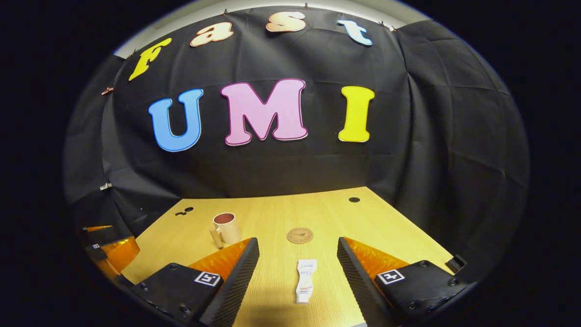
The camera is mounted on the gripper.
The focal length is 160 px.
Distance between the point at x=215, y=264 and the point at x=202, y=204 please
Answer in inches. 30 in.
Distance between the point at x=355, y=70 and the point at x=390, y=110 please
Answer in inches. 11 in.
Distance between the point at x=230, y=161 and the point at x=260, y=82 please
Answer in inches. 16 in.
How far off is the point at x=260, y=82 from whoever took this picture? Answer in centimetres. 56 cm.
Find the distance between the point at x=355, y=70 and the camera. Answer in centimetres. 57 cm.
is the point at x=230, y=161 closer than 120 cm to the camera Yes.
